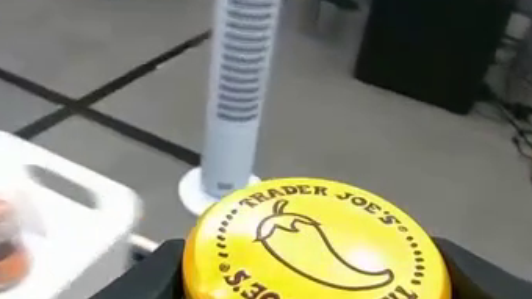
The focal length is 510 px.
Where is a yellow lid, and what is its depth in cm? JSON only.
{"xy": [318, 287], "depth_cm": 8.1}
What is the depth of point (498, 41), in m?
2.20
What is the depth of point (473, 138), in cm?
231.1
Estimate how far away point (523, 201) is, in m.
1.98
